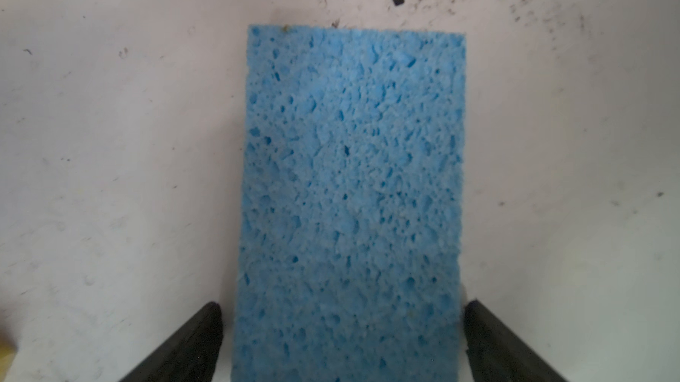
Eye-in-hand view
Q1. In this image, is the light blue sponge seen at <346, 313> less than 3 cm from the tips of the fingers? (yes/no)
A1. yes

